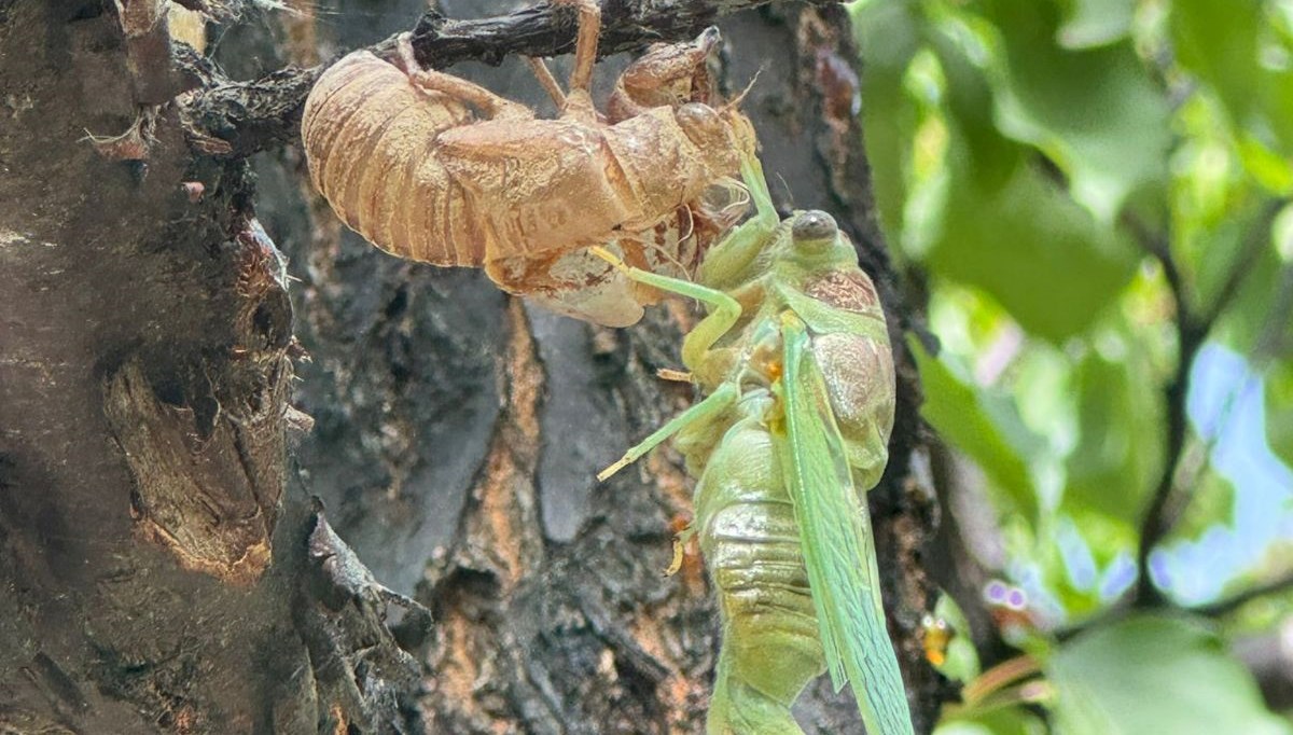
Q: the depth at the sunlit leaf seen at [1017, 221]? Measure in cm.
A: ~23.3 cm
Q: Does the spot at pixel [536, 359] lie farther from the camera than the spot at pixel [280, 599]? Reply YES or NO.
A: YES
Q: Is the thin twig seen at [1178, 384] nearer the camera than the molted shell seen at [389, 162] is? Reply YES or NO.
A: NO
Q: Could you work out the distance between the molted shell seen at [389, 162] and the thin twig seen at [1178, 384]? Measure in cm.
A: ~15.7 cm
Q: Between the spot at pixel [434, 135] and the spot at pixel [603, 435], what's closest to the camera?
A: the spot at pixel [434, 135]
